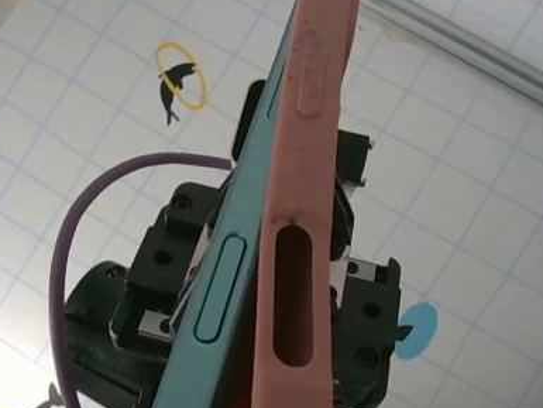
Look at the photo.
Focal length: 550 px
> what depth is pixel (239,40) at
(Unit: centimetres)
82.8 centimetres.
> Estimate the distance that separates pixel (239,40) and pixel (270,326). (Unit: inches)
31.4 inches.
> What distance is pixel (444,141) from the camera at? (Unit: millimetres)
783 millimetres.
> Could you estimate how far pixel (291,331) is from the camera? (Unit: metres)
0.078 metres.
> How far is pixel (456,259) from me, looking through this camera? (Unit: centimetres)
74.9 centimetres.
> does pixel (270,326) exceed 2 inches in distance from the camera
Yep.
